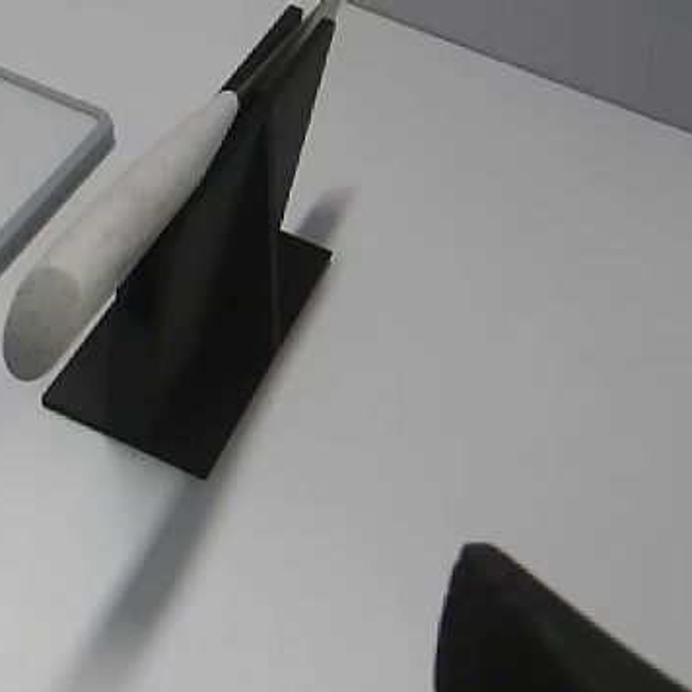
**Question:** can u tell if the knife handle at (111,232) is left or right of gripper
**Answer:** Left.

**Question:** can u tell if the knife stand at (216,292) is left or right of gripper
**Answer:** Right.

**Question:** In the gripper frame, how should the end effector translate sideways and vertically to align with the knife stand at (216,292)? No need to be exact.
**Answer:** Right by 1 cm, down by 4 cm.

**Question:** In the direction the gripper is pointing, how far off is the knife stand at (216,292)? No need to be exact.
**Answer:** 28 cm.

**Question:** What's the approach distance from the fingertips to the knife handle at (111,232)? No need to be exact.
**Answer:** 16 cm.

